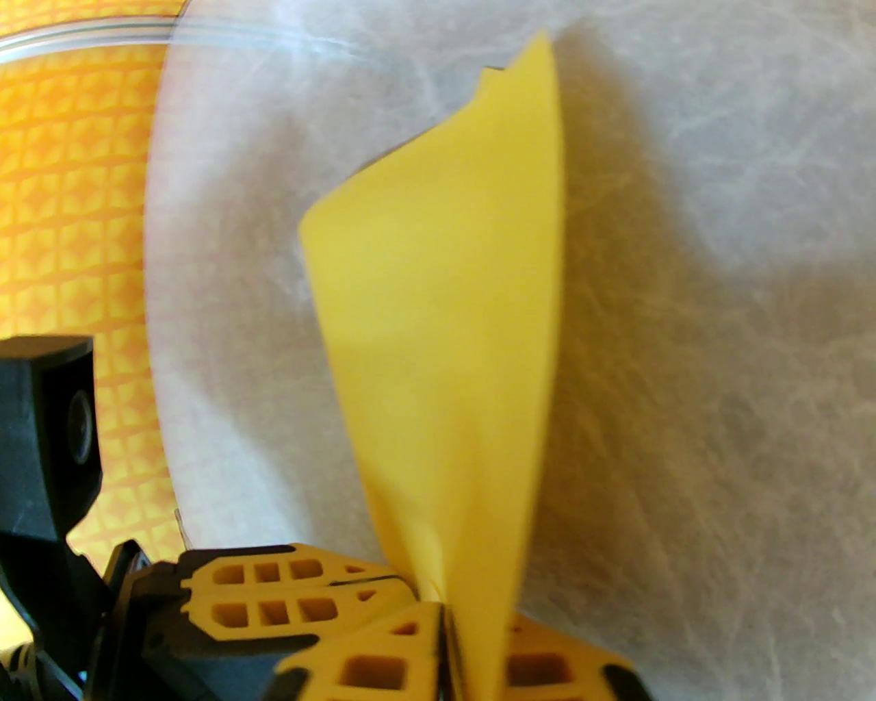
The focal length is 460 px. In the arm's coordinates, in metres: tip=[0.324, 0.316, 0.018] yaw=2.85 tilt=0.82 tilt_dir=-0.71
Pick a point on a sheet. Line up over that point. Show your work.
Sheet: pixel (452, 309)
Spot straight below the gripper: (497, 577)
Error right in the picture ≈ -0.011 m
Error up in the picture ≈ 0.061 m
Picture right, in the arm's axes = (cos(yaw), sin(yaw)) = (cos(2.85), sin(2.85)) = (-0.958, 0.287)
Picture up, in the arm's axes = (-sin(yaw), cos(yaw)) = (-0.287, -0.958)
Move = error right × picture right + error up × picture up = -0.011 × (-0.958, 0.287) + 0.061 × (-0.287, -0.958) = (-0.007, -0.062) m
Target = tip + move = (0.324, 0.316) + (-0.007, -0.062) = (0.317, 0.254) m
Distance to move = √((-0.007)² + (-0.062)²) = 0.062 m
Lined up already (within 0.02 m)? 0.062 ≥ 0.02, so no
